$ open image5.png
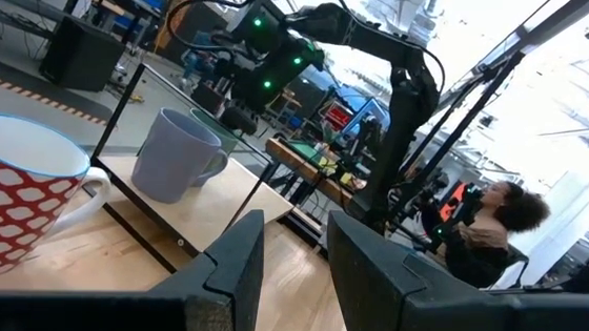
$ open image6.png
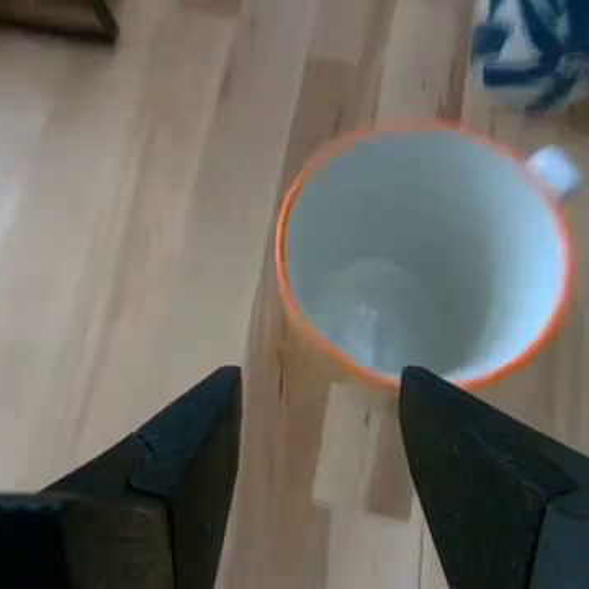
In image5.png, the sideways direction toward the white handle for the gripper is left.
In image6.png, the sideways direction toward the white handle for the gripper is right.
